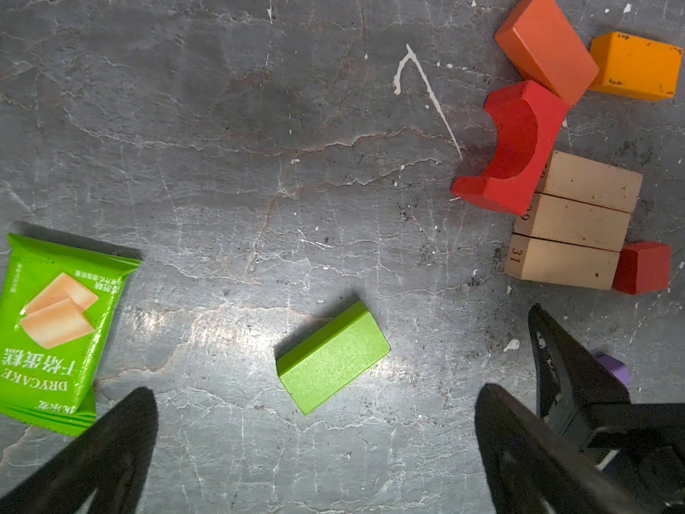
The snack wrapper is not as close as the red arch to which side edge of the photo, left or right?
Right
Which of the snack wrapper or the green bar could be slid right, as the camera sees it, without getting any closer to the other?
The green bar
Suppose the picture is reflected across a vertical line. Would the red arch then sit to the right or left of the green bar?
Left
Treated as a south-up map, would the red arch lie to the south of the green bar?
Yes
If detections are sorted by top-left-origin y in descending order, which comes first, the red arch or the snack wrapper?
The snack wrapper
